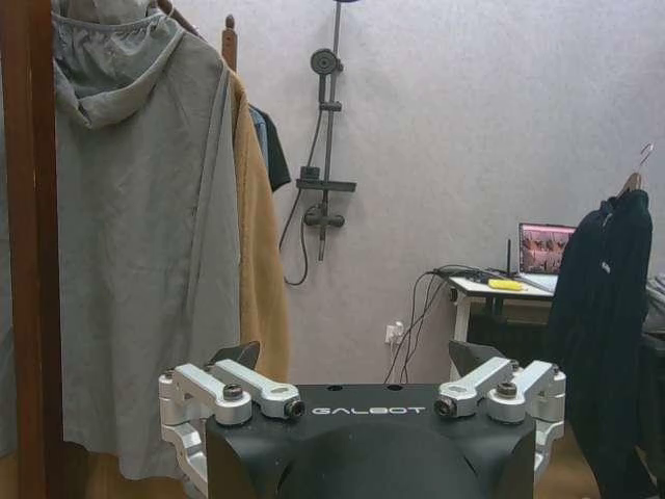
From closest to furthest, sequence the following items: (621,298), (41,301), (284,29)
(41,301)
(621,298)
(284,29)

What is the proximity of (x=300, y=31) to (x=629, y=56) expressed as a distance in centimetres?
151.6

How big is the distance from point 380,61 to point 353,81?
151mm

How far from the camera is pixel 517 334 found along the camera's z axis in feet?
4.765

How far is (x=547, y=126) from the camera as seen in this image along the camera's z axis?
1757mm

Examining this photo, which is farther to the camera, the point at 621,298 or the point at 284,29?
the point at 284,29

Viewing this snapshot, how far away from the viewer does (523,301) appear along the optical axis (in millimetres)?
1495

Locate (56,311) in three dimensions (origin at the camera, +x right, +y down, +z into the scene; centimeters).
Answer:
(-35.5, 8.7, 49.3)

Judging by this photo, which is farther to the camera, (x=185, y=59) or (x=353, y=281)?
(x=353, y=281)

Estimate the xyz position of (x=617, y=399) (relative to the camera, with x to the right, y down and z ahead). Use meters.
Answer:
(0.834, 0.438, 1.064)

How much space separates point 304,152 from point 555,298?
1.172 meters

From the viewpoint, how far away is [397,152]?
69.24 inches

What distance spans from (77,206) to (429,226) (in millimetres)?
1527

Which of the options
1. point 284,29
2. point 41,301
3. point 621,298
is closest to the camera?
point 41,301

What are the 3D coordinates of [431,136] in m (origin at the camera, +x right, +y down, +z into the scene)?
(0.498, -0.509, 1.752)

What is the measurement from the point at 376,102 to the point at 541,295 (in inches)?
42.28

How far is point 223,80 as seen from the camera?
534mm

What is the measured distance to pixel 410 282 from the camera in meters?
1.830

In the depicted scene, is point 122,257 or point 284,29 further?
point 284,29

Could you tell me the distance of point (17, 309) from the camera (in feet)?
1.520

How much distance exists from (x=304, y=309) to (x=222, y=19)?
1385 millimetres

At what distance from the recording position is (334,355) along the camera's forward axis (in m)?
1.877

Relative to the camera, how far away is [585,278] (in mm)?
1135
